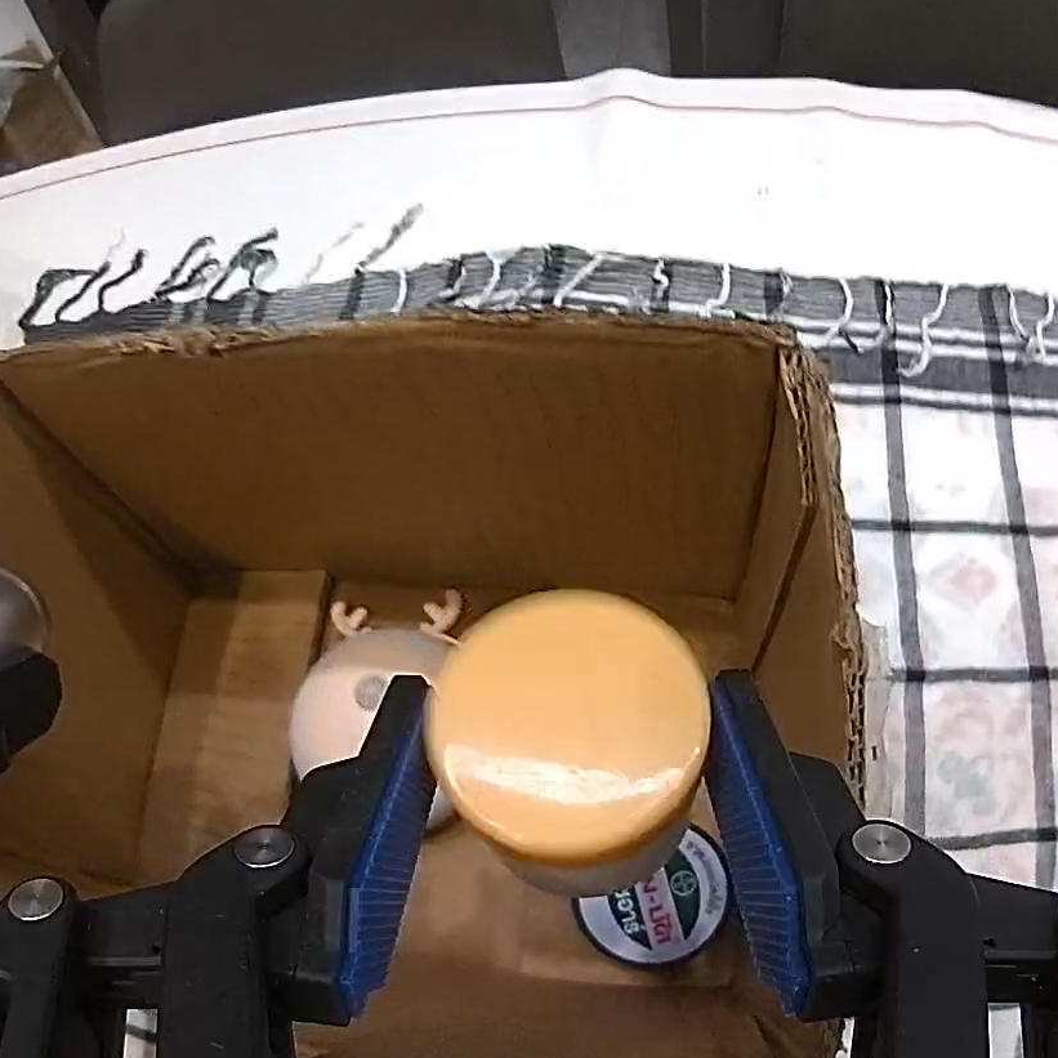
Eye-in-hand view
<question>Hey, how wide's the round orange-yellow lid?
(1) 5.8 cm
(2) 3.8 cm</question>
<answer>2</answer>
<question>what is distance between the brown box seen at [186, 495] and the round orange-yellow lid seen at [566, 717]
(1) 8.8 cm
(2) 4.0 cm
(3) 1.8 cm
(4) 19.4 cm</question>
<answer>4</answer>
<question>Can you tell me which is farther away, the brown box seen at [186, 495] or the round orange-yellow lid?
(1) the brown box
(2) the round orange-yellow lid</question>
<answer>1</answer>
